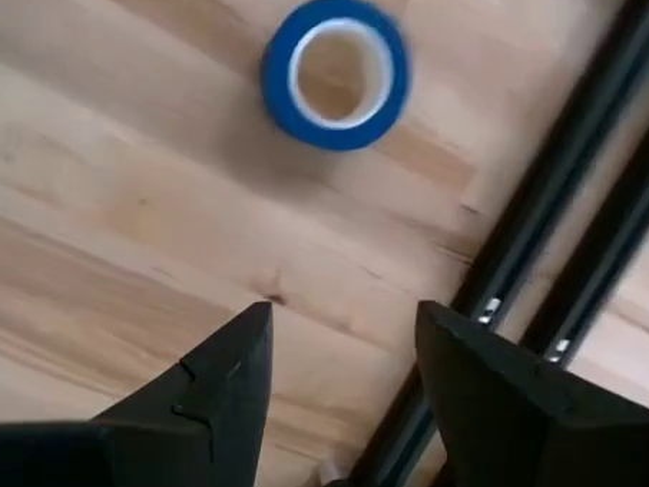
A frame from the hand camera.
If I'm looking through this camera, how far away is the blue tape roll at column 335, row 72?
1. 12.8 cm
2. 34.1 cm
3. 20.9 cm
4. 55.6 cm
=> 3
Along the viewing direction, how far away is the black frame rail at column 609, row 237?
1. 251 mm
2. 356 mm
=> 1
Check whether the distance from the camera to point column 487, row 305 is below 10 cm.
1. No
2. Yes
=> 1
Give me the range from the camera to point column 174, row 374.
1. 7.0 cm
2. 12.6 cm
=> 1
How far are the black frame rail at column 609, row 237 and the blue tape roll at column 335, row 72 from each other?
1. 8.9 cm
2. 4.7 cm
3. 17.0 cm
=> 3
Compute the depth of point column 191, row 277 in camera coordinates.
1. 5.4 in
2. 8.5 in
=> 2
